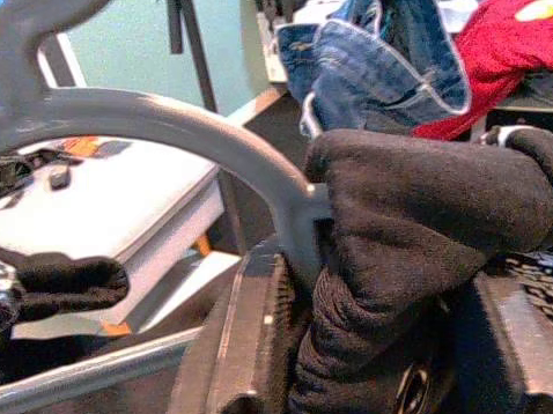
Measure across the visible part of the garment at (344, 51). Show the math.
Physical size ≈ 17.6 cm
Endpoints: (287, 74), (439, 14)
Apparent size = √((439 − 287)² + (74 − 14)²) = 163 px
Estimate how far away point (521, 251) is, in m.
0.090
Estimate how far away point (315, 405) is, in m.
0.082
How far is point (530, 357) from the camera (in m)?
0.067
